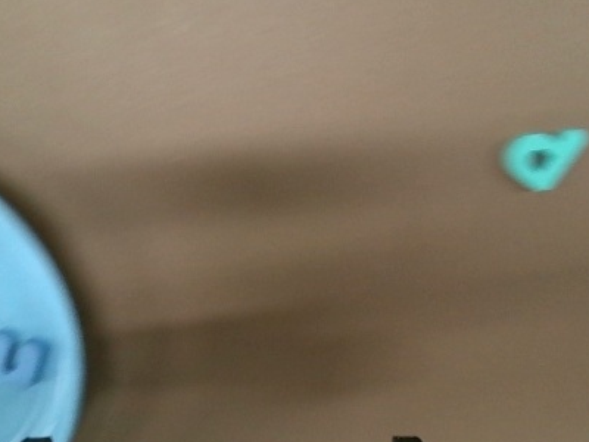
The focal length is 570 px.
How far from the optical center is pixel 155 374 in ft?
0.884

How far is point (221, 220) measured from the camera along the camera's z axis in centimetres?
25.7

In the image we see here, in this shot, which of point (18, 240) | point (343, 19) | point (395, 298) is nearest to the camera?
point (18, 240)

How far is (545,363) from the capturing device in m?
0.292

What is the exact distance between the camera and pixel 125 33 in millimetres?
235

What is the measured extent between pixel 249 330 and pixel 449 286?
98mm

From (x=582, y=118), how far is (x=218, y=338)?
0.195 metres

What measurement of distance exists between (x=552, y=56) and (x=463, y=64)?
4.1 centimetres

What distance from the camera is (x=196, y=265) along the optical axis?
0.853ft

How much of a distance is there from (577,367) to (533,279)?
5.6 centimetres

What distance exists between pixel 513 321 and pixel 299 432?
0.390ft

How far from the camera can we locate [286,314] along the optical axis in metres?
0.271

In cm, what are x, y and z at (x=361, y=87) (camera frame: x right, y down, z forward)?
(2.9, -5.8, 25.1)

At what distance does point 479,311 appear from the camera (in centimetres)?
28.1

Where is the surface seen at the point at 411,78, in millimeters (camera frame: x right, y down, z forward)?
(51, -62, 253)

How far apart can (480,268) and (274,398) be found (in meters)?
0.118

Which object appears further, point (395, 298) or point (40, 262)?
point (395, 298)

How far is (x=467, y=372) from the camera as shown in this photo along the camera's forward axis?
288 mm

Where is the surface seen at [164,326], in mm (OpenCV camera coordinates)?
(-62, 50, 265)

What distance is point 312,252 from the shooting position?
10.45 inches

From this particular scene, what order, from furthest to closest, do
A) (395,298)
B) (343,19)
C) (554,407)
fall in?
(554,407)
(395,298)
(343,19)

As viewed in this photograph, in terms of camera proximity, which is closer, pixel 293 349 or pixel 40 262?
pixel 40 262
